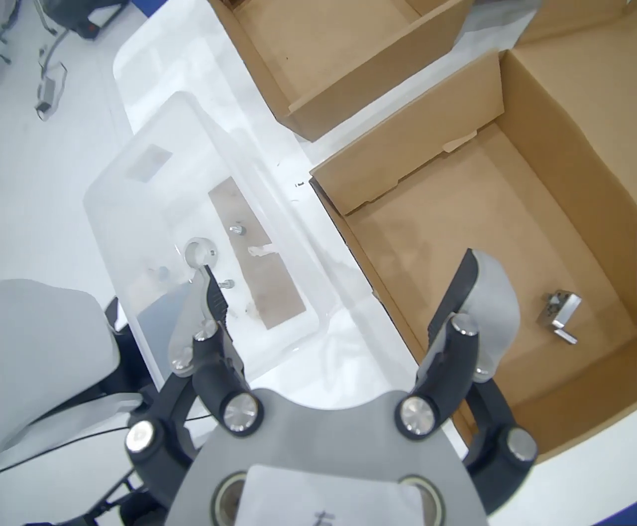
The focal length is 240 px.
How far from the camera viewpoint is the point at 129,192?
0.302 m

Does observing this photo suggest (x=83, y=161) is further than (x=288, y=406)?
Yes

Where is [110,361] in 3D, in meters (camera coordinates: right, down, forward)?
(-0.322, 0.163, 0.330)

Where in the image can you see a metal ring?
[198,250]

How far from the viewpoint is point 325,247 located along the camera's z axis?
29.9 cm

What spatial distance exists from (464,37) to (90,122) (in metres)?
2.307

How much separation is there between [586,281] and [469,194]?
14.6 cm

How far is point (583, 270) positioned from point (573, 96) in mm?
167

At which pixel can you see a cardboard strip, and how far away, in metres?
[268,284], 0.314 metres

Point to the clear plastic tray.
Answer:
[124,218]

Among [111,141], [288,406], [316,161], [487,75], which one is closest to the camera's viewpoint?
[288,406]

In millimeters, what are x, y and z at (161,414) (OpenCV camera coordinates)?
(-52, 52, 71)

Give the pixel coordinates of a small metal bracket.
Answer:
(560,311)

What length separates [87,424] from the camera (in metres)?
0.316

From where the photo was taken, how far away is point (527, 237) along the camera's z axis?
24.4 centimetres

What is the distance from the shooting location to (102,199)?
282mm

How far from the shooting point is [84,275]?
1390mm

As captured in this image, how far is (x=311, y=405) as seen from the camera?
0.292 metres

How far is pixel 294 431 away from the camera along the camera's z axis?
2.19 inches

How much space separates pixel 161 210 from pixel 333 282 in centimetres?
29.1

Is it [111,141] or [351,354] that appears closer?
[351,354]
